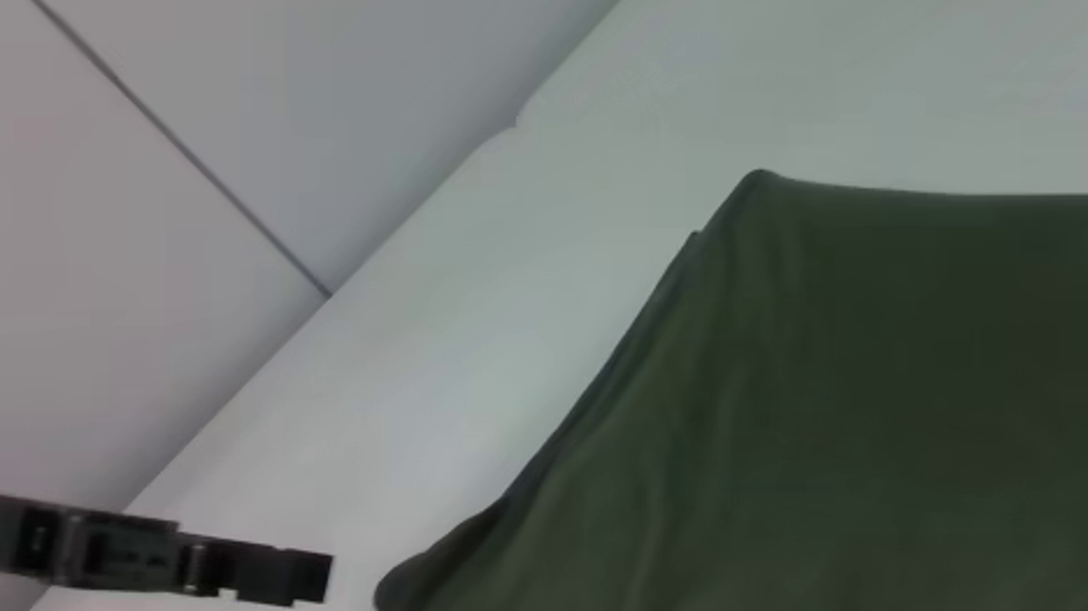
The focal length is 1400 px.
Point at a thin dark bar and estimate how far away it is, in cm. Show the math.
Pixel: (175, 561)
Edge pixels: (127, 591), (139, 517)
Span in pixels = √((139 - 127)² + (591 - 517)²) = 75 px
Real span ≈ 2.3 cm
Distance = focal length × real span / span in pixels = 1400 × 2.3 / 75 = 42.9 cm
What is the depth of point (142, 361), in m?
0.848
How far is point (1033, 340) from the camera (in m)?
0.450
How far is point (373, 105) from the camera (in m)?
0.914
